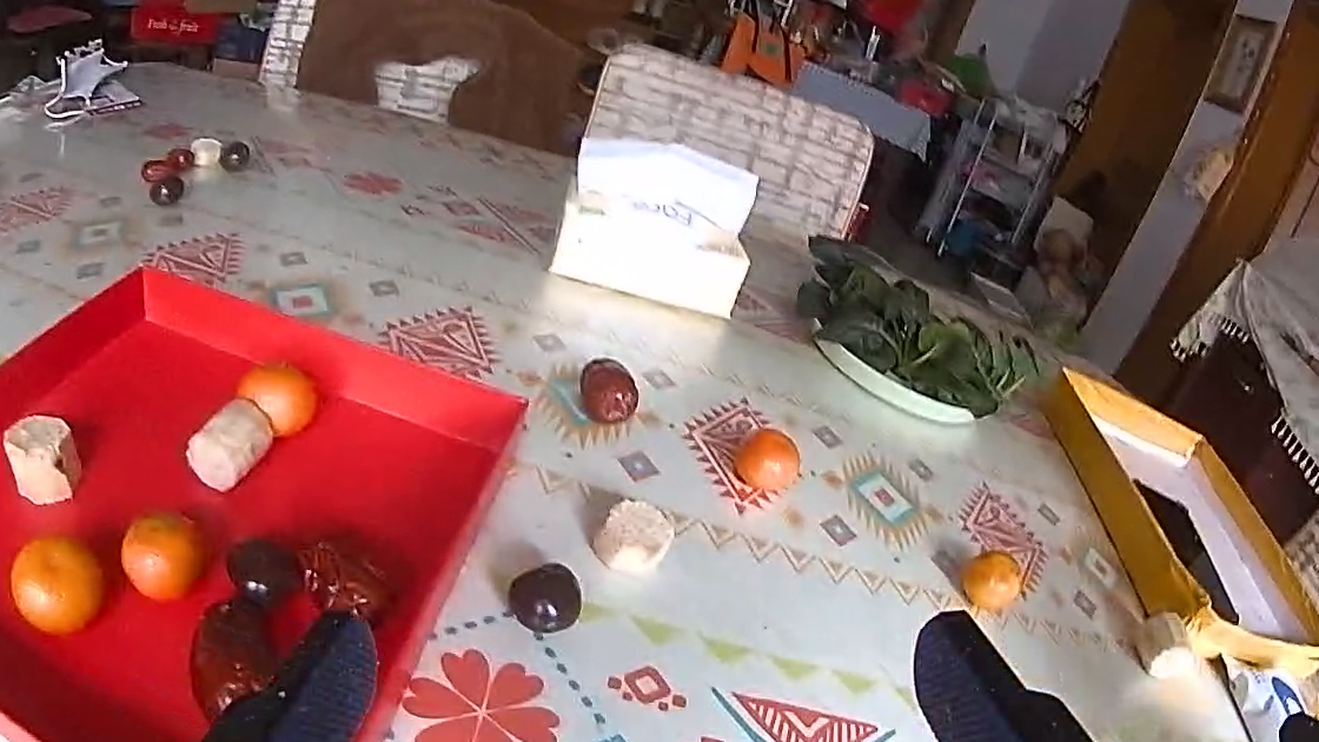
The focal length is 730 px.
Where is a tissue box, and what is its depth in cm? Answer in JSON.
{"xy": [600, 245], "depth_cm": 50.3}
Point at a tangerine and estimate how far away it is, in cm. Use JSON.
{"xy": [279, 389], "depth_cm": 29.0}
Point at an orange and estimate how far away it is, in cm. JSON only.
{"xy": [57, 585], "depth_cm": 17.8}
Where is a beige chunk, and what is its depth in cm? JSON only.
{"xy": [44, 457], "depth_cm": 21.8}
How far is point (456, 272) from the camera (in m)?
0.484
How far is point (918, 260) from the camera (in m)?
3.553
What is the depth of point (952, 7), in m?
4.031
